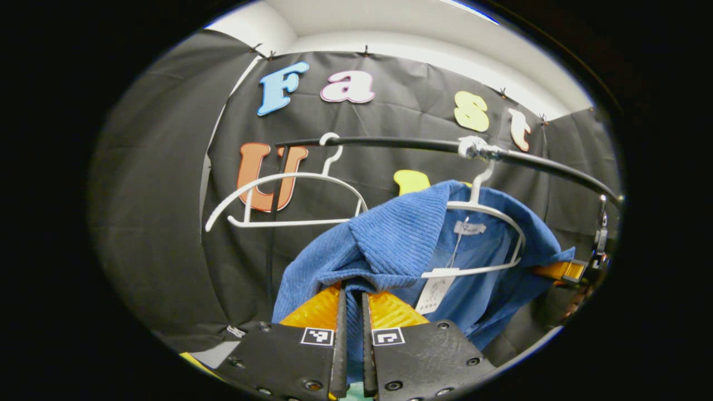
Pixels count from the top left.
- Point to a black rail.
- (390,143)
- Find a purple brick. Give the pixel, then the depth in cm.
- I can't tell, because I don't see any purple brick.
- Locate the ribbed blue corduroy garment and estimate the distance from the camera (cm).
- (390,245), 11.2 centimeters
